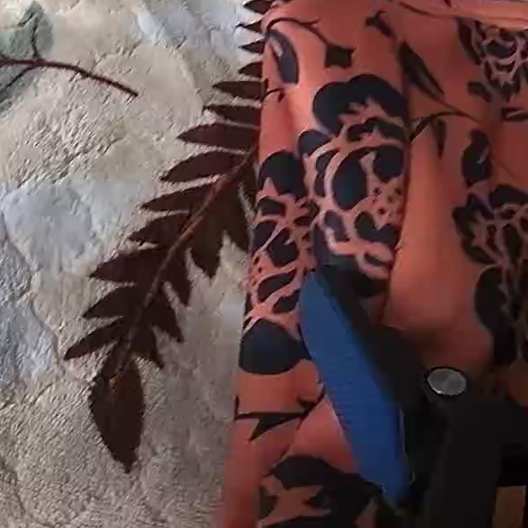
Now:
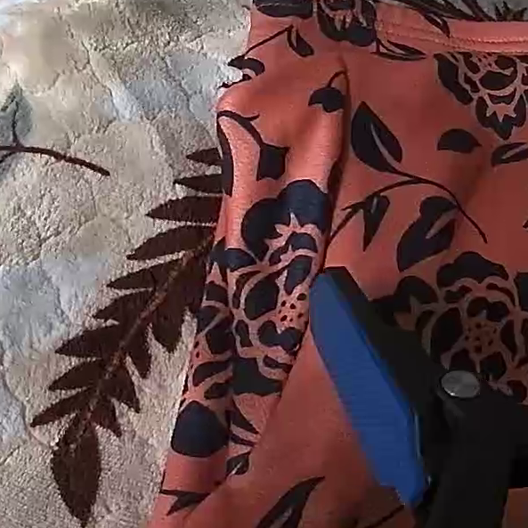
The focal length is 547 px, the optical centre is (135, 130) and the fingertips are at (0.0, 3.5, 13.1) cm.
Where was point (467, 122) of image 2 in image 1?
[481, 79]
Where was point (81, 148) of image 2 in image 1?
[107, 67]
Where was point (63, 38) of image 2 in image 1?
out of view
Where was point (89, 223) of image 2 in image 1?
[119, 142]
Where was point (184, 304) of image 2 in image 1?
[222, 228]
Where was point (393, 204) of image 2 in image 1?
[447, 128]
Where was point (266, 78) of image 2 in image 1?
[301, 9]
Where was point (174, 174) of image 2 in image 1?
[203, 101]
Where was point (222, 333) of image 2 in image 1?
[282, 245]
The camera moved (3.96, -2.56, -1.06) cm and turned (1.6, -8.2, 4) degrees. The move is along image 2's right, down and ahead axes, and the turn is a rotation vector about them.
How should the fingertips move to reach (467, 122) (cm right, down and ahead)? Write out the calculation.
Same point in image 1: (481, 79)
Lens distortion: too large to triangulate
Estimated depth ≈ 18.3 cm
Right of the camera ≈ 12.8 cm
Down from the camera ≈ -0.3 cm
From the fingertips = (right, down, depth) - fingertips = (12.8, -0.3, 18.3) - (0.0, 3.5, 13.1) = (12.8, -3.8, 5.2) cm
Is that point where the fingertips would close? no
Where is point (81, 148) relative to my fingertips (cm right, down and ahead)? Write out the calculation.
Same point in image 1: (107, 67)
Lens distortion: small
With the camera's turn undone = (107, 67) rotated by (-1.6, 8.2, -4) degrees = (182, 82)
Shift in x = 182 - 81 = 101 px
Pixels from centre = 182 - 135 = 47 px
Depth = (focal length · move right - pixels from centre · move ahead) / shift = (547 · 3.96 - 47 · (-1.06)) / 101 = (2166.12 - (-49.82)) / 101 = 2215.94 / 101 = 21.9 cm
Right of the camera = (x - centre x) · depth / focal length = (81 - 135) · 21.9 / 547 = -2.2 cm
Down from the camera = (y - centre y) · depth / focal length = (148 - 130) · 21.9 / 547 = 0.7 cm
From the fingertips = (right, down, depth) - fingertips = (-2.2, 0.7, 21.9) - (0.0, 3.5, 13.1) = (-2.2, -2.8, 8.8) cm
Is that point where the fingertips would close? no
